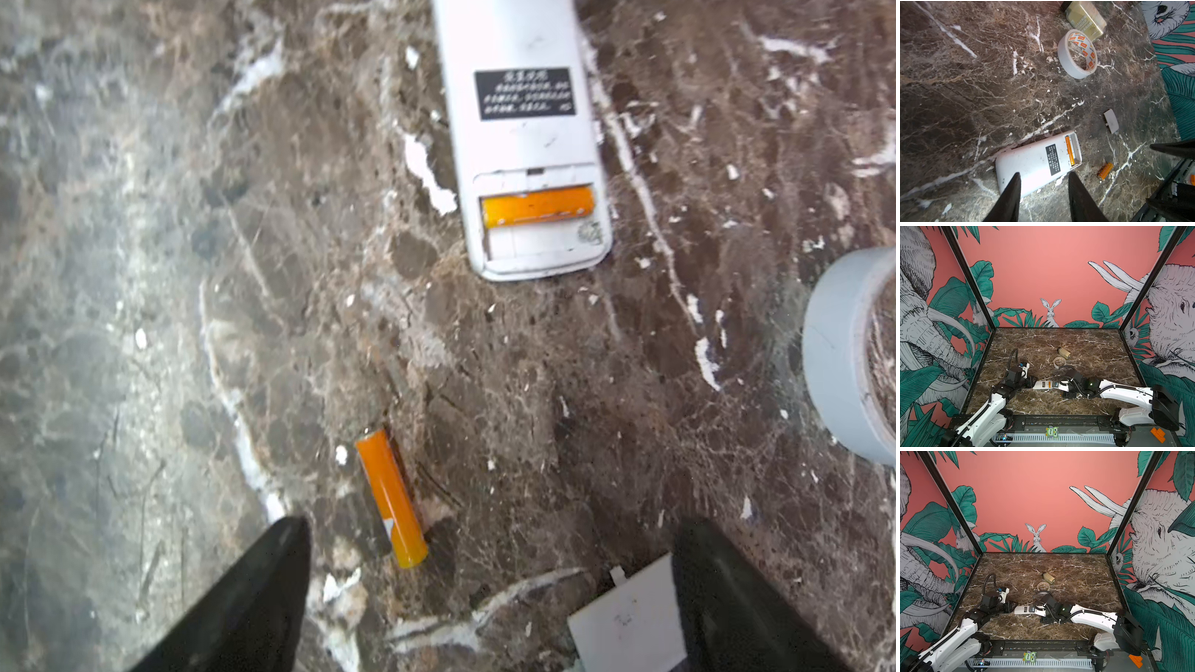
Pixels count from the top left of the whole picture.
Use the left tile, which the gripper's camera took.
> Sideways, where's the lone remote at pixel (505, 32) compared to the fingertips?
right by 0.9 cm
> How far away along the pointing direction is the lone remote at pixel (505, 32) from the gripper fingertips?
about 13.3 cm
